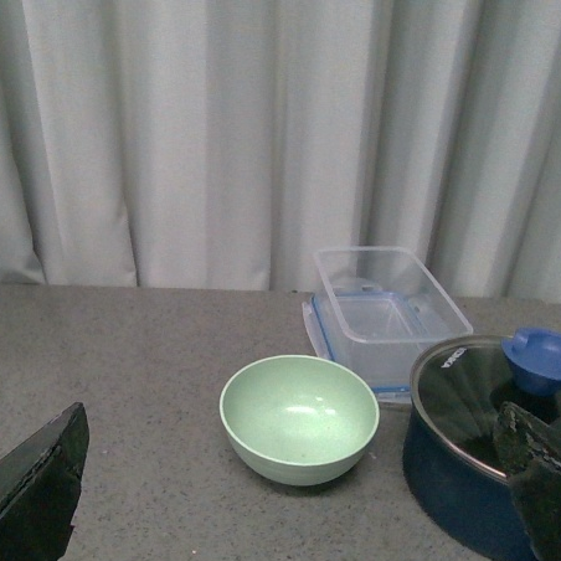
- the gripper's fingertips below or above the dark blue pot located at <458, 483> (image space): Above.
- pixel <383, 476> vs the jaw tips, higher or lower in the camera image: Lower.
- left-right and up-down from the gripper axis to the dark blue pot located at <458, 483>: Right: 6 inches and down: 8 inches.
